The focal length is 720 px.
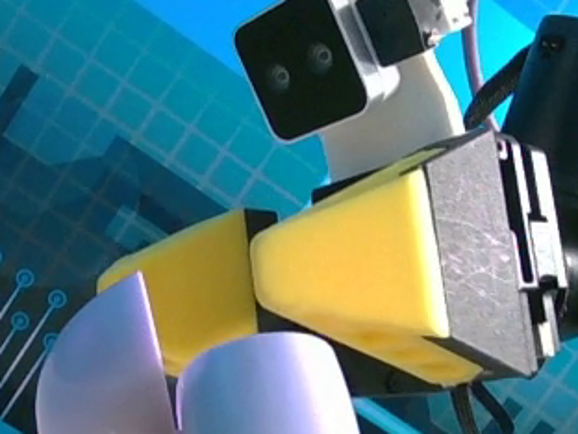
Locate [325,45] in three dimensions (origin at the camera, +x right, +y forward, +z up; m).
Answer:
(0.011, 0.222, 0.052)

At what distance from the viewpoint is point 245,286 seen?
0.719 feet

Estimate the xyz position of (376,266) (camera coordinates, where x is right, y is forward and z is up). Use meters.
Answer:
(0.017, 0.144, -0.010)

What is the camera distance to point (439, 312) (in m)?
0.143

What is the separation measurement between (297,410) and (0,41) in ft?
2.219

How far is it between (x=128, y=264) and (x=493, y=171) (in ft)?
0.329

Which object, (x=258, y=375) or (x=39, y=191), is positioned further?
(x=39, y=191)

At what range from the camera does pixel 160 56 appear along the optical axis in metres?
0.677

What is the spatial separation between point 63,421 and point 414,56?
6.56 inches

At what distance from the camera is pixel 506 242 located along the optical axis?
16.7 centimetres

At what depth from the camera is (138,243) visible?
2.283ft

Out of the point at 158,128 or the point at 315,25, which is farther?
the point at 158,128

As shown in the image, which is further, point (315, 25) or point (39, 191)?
point (39, 191)

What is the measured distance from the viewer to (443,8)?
23.4 centimetres

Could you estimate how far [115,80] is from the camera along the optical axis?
0.678m

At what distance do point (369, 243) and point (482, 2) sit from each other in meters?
0.594

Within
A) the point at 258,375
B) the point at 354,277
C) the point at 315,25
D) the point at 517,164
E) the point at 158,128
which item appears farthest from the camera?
the point at 158,128

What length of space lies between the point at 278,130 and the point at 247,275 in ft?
0.170

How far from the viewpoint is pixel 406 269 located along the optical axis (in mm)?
143

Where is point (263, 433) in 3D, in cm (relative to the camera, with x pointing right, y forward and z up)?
(-0.3, 7.4, -2.3)

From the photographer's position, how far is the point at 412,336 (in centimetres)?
14.6

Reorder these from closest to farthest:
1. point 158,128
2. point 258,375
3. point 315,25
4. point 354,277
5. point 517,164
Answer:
point 258,375, point 354,277, point 517,164, point 315,25, point 158,128
